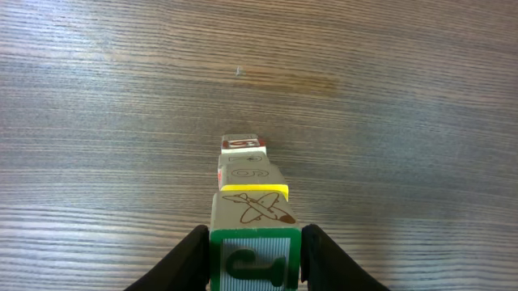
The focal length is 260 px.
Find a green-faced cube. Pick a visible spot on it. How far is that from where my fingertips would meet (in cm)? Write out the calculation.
Where the fingertips would meet: pixel (257, 239), depth ≈ 9.5 cm
Green-faced cube: pixel (254, 223), depth ≈ 8.9 cm
Ahead = object depth − fingertip depth = 8.9 − 9.5 = -0.6 cm
Right of the fingertips ≈ -0.1 cm
Down from the fingertips ≈ -0.8 cm
Distance = √(ahead² + right² + down²) = √((-0.6)² + (-0.1)² + (-0.8)²) = 1.0 cm
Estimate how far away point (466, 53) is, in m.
0.23
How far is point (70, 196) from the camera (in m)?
0.22
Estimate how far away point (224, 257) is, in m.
0.09
